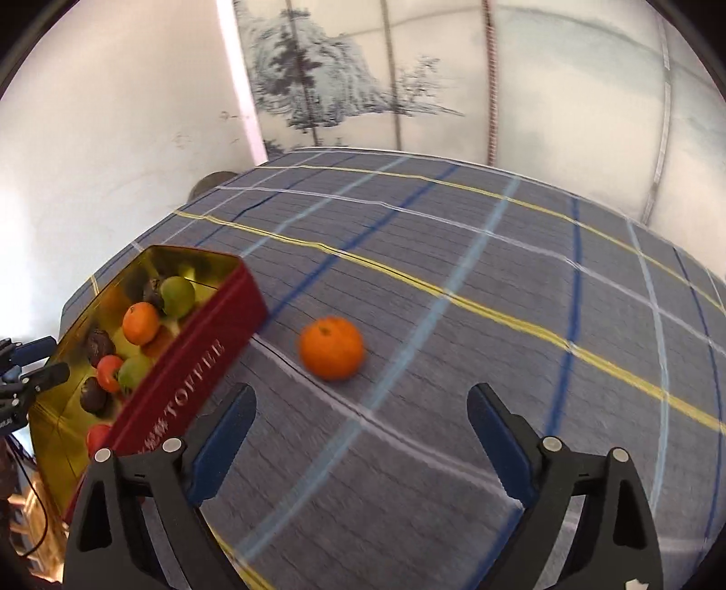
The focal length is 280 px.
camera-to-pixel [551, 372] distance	144 mm
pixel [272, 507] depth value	111 mm
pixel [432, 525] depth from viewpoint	98 mm
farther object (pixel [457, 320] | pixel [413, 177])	pixel [413, 177]
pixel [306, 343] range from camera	156 mm
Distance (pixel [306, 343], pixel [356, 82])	1222 mm
